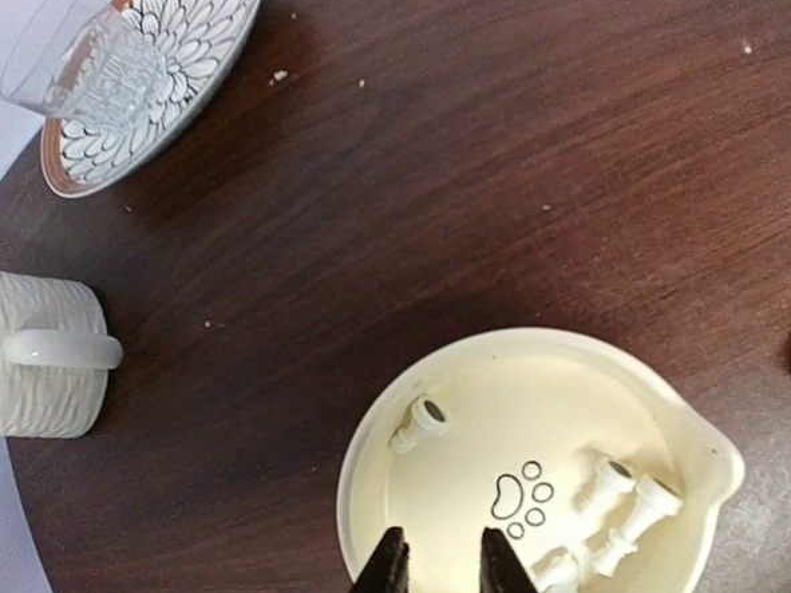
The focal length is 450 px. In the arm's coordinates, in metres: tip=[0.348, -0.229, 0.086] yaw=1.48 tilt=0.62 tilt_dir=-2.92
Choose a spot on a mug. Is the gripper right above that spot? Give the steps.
Mug: pixel (58, 355)
Where the gripper would land: (484, 484)
Error right in the image ≈ -0.189 m
Error up in the image ≈ 0.043 m
Image right, in the arm's axes = (cos(yaw), sin(yaw)) = (cos(1.48), sin(1.48)) = (0.091, 0.996)
Image up, in the arm's axes = (-sin(yaw), cos(yaw)) = (-0.996, 0.091)
Move = error right × image right + error up × image up = -0.189 × (0.091, 0.996) + 0.043 × (-0.996, 0.091) = (-0.060, -0.184) m
Target = tip + move = (0.348, -0.229) + (-0.060, -0.184) = (0.288, -0.413) m
Distance to move = √((-0.060)² + (-0.184)²) = 0.194 m
Lined up (within 0.02 m)? 0.194 ≥ 0.02, so no
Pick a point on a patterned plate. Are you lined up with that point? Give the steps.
Patterned plate: pixel (197, 20)
Where the gripper would land: (484, 484)
Error right in the image ≈ -0.189 m
Error up in the image ≈ 0.274 m
Image right, in the arm's axes = (cos(yaw), sin(yaw)) = (cos(1.48), sin(1.48)) = (0.091, 0.996)
Image up, in the arm's axes = (-sin(yaw), cos(yaw)) = (-0.996, 0.091)
Move = error right × image right + error up × image up = -0.189 × (0.091, 0.996) + 0.274 × (-0.996, 0.091) = (-0.290, -0.163) m
Target = tip + move = (0.348, -0.229) + (-0.290, -0.163) = (0.058, -0.392) m
Distance to move = √((-0.290)² + (-0.163)²) = 0.333 m
Lined up (within 0.02 m)? 0.333 ≥ 0.02, so no
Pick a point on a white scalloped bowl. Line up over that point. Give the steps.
White scalloped bowl: pixel (557, 400)
Where the gripper would land: (484, 484)
Error right in the image ≈ 0.026 m
Error up in the image ≈ 0.032 m
Image right, in the arm's axes = (cos(yaw), sin(yaw)) = (cos(1.48), sin(1.48)) = (0.091, 0.996)
Image up, in the arm's axes = (-sin(yaw), cos(yaw)) = (-0.996, 0.091)
Move = error right × image right + error up × image up = 0.026 × (0.091, 0.996) + 0.032 × (-0.996, 0.091) = (-0.030, 0.029) m
Target = tip + move = (0.348, -0.229) + (-0.030, 0.029) = (0.318, -0.200) m
Distance to move = √((-0.030)² + 0.029²) = 0.042 m
Lined up before the move (within 0.02 m)? 0.042 ≥ 0.02, so no
